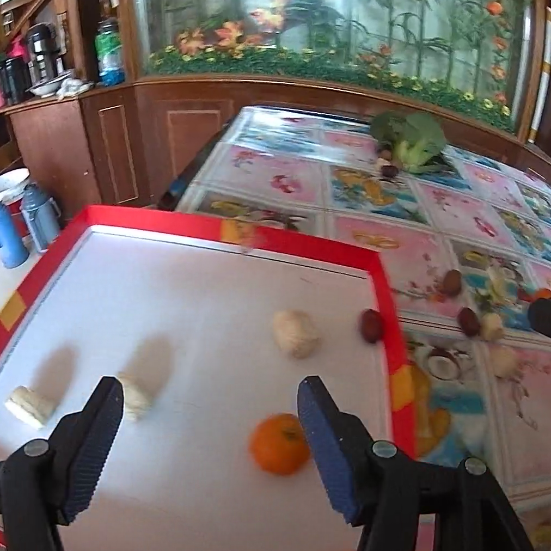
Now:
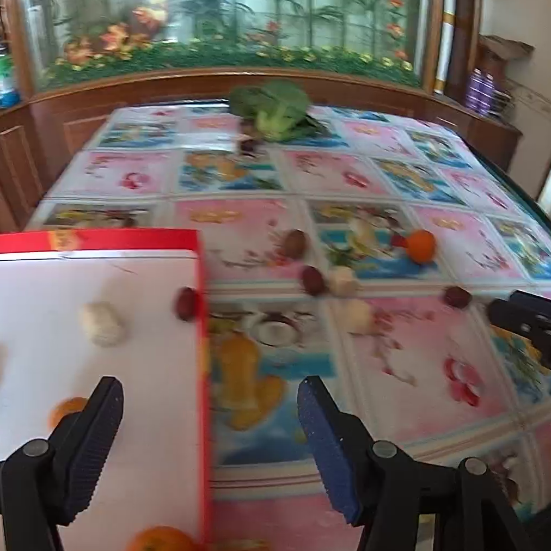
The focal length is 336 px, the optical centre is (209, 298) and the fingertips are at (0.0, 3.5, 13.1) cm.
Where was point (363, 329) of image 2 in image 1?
[506, 374]
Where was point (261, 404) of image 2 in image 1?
[433, 433]
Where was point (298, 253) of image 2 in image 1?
[454, 293]
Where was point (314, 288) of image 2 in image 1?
[470, 330]
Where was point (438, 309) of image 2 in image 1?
out of view
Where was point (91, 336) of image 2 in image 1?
[290, 346]
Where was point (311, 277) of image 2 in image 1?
[469, 318]
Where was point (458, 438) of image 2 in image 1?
out of view
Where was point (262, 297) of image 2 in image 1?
[427, 329]
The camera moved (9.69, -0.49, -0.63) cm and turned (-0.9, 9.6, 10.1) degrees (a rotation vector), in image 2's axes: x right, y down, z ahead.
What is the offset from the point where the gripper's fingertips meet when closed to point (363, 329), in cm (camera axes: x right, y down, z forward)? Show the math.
Match in image 1: (506, 374)
Lens distortion: too large to triangulate
Estimated depth ≈ 22.8 cm
Right of the camera ≈ 11.4 cm
Down from the camera ≈ 2.3 cm
From the fingertips = (right, down, depth) − fingertips = (11.4, 2.3, 22.8) − (0.0, 3.5, 13.1) = (11.4, -1.2, 9.7) cm
Would the fingertips close on that exact spot? no
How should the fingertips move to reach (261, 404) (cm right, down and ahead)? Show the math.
Match in image 1: (433, 433)
Lens distortion: too large to triangulate
Estimated depth ≈ 19.9 cm
Right of the camera ≈ 3.2 cm
Down from the camera ≈ 6.6 cm
From the fingertips = (right, down, depth) − fingertips = (3.2, 6.6, 19.9) − (0.0, 3.5, 13.1) = (3.2, 3.1, 6.8) cm
Would the fingertips close on that exact spot? no
